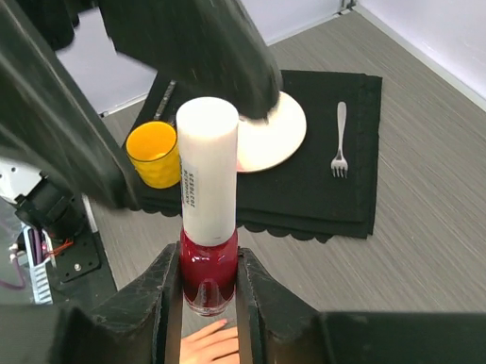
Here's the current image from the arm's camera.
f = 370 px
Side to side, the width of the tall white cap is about 1.4 centimetres.
